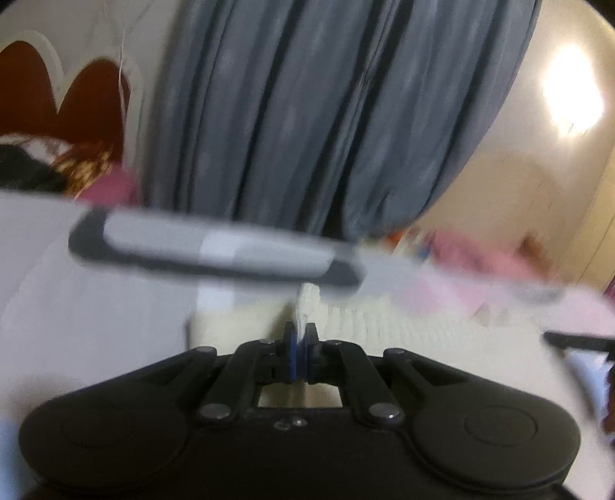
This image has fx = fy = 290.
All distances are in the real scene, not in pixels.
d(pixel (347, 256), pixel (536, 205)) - 76.0 inches.
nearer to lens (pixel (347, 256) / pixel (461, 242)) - Pixel (347, 256).
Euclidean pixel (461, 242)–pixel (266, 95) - 48.7 inches.
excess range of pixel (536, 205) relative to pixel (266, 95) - 20.7 inches.
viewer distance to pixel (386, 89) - 35.5 inches.
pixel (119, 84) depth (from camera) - 29.0 inches.
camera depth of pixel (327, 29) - 30.1 inches.
